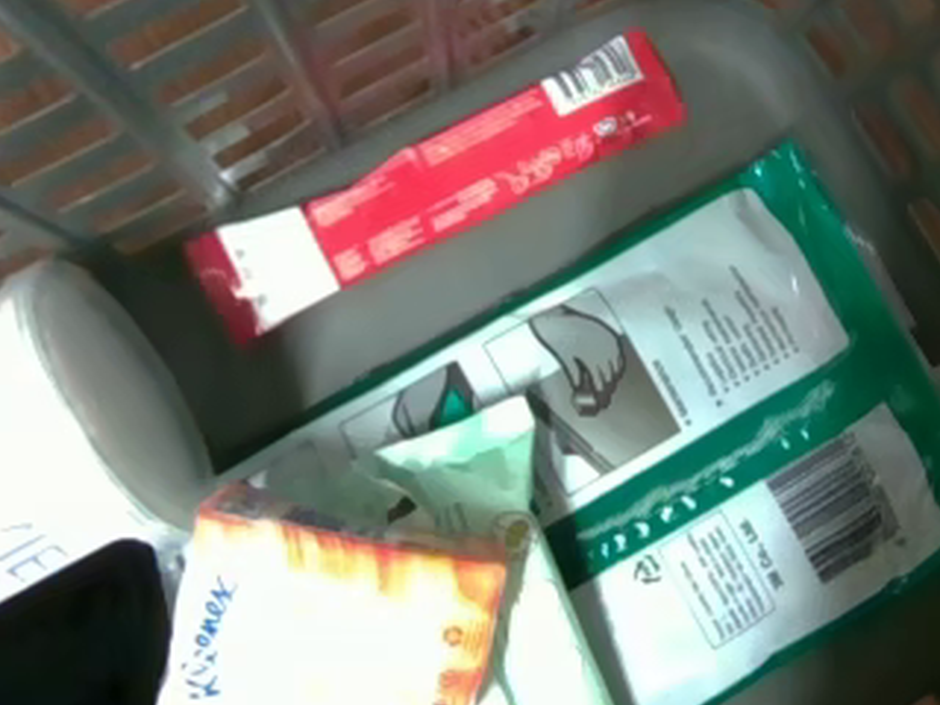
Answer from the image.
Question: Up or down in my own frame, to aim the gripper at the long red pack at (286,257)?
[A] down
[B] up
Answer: A

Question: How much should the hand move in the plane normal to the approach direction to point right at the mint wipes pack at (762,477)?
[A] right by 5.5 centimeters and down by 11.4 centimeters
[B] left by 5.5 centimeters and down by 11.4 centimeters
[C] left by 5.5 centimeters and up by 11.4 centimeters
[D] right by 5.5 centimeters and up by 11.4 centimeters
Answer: A

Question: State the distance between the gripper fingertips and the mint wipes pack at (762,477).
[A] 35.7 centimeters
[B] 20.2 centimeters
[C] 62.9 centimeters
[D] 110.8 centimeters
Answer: B

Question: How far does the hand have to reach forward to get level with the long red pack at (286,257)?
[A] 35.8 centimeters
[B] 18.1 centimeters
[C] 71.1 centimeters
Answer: B

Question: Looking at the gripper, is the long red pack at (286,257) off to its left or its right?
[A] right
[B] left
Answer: B

